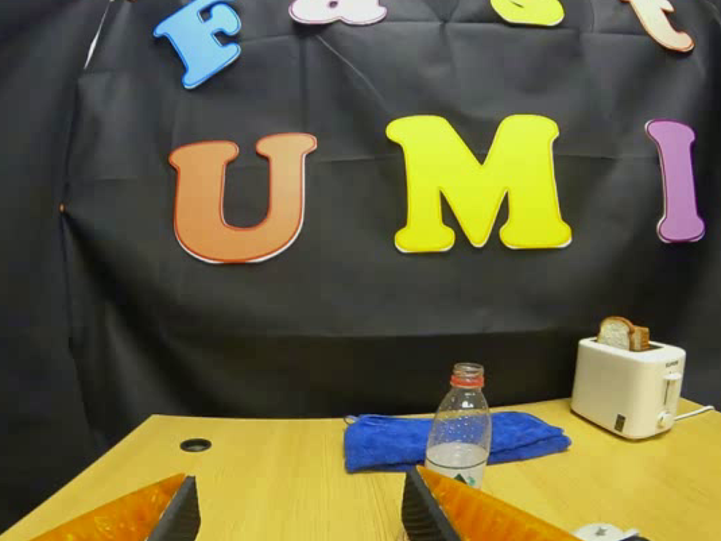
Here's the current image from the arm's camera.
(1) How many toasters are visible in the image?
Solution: There is one toaster.
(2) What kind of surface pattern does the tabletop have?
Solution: Light wood grain
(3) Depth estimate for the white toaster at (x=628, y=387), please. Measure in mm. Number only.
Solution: 545
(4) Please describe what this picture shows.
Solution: A gripper with black and orange fingers faces a wooden table holding a partly filled clear bottle, a blue towel and a white toaster with bread in it, in front of a black backdrop decorated with colourful letters.
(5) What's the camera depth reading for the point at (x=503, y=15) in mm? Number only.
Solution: 773
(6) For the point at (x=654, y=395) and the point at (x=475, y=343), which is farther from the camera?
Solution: point at (x=475, y=343)
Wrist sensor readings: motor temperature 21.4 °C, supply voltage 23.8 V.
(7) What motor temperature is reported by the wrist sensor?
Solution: 21.4 °C
